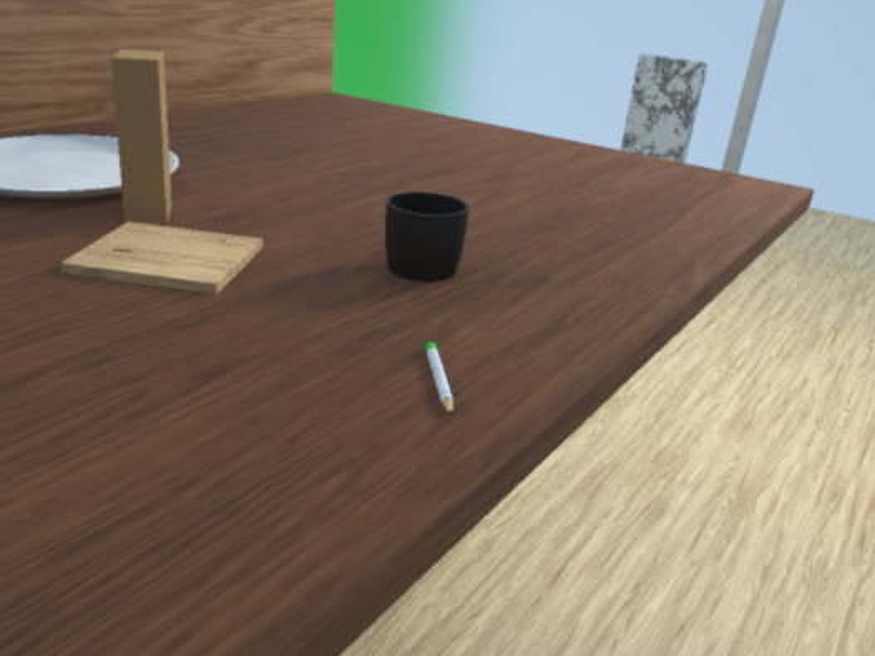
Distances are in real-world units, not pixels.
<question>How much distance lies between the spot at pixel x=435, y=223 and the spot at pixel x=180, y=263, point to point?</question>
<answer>20.7 cm</answer>
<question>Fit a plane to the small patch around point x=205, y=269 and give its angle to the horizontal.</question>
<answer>0 degrees</answer>
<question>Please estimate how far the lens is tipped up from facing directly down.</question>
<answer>65 degrees</answer>
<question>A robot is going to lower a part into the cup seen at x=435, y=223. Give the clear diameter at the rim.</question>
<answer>6.4 cm</answer>
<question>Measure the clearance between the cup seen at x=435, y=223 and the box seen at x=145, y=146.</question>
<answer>21.1 cm</answer>
